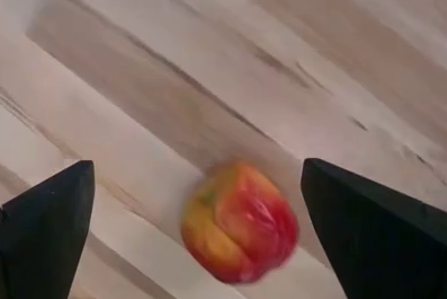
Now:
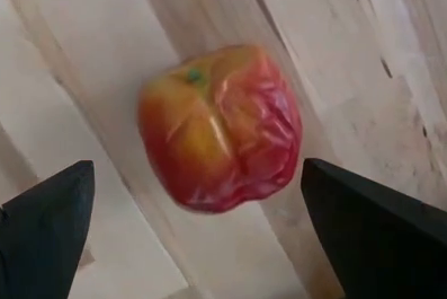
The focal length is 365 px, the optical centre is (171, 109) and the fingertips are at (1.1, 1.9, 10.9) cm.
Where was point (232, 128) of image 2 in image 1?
[232, 235]
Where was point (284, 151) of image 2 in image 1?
[273, 238]
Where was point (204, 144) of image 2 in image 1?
[220, 249]
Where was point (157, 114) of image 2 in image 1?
[189, 236]
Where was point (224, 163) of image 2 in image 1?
[237, 257]
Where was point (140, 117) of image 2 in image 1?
[182, 236]
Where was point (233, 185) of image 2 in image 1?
[250, 270]
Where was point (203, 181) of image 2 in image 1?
[230, 271]
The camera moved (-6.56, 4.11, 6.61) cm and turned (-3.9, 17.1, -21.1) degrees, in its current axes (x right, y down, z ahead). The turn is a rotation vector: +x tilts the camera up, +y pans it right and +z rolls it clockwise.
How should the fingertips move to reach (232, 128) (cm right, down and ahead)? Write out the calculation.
Match in image 1: (232, 235)
Lens distortion: small
Without the rotation = (232, 235) rotated by (3.9, -17.1, 21.1) degrees = (80, 203)
Shift in x = 80 − 232 = -152 px
Pixels from centre = 80 − 171 = -91 px
Depth = (focal length × move right − pixels from centre × move ahead) / shift = (365 × (-6.56) − (-91) × 6.61) / (-152) = (-2394.4 − (-601.51)) / (-152) = -1792.89 / (-152) = 11.8 cm
Right of the camera = (x − centre x) × depth / focal length = (232 − 171) × 11.8 / 365 = 2.0 cm
Down from the camera = (y − centre y) × depth / focal length = (128 − 109) × 11.8 / 365 = 0.6 cm
Offset = (right, down, depth) − fingertips = (2.0, 0.6, 11.8) − (1.1, 1.9, 10.9) = (0.9, -1.3, 0.9) cm
Would closing now pinch that exact spot? maybe
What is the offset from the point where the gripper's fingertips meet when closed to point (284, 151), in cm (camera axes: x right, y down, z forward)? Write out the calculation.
Match in image 1: (273, 238)
Lens distortion: small
Without the rotation = (273, 238) rotated by (3.9, -17.1, 21.1) degrees = (117, 216)
Shift in x = 117 − 284 = -167 px
Pixels from centre = 117 − 171 = -54 px
Depth = (focal length × move right − pixels from centre × move ahead) / shift = (365 × (-6.56) − (-54) × 6.61) / (-167) = (-2394.4 − (-356.94)) / (-167) = -2037.46 / (-167) = 12.2 cm
Right of the camera = (x − centre x) × depth / focal length = (284 − 171) × 12.2 / 365 = 3.8 cm
Down from the camera = (y − centre y) × depth / focal length = (151 − 109) × 12.2 / 365 = 1.4 cm
Offset = (right, down, depth) − fingertips = (3.8, 1.4, 12.2) − (1.1, 1.9, 10.9) = (2.7, -0.5, 1.3) cm
Would closing now pinch that exact spot? maybe
